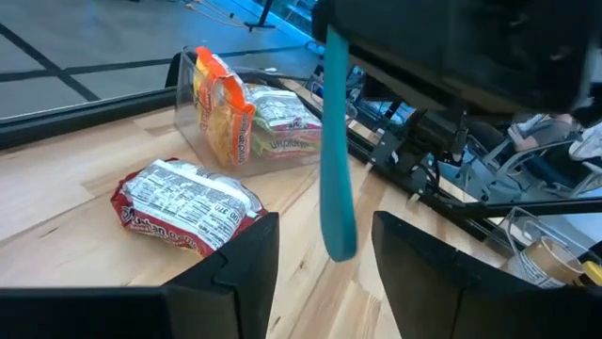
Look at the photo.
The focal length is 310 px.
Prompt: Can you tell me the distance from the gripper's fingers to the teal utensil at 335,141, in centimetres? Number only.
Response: 3.0

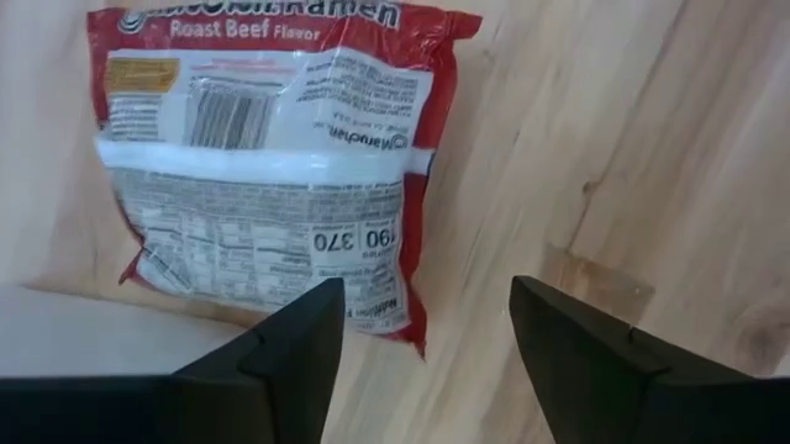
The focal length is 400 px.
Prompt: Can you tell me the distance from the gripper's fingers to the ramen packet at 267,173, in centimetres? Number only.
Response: 6.3

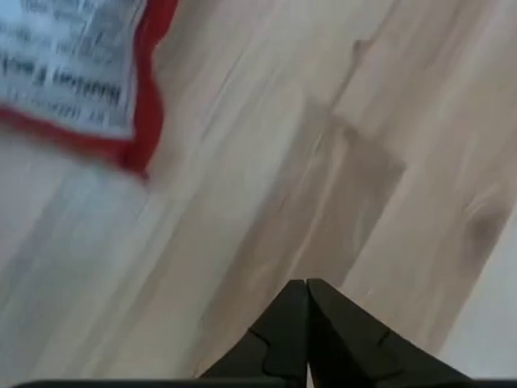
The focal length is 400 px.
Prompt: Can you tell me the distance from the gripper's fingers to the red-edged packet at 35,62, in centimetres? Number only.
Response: 8.4

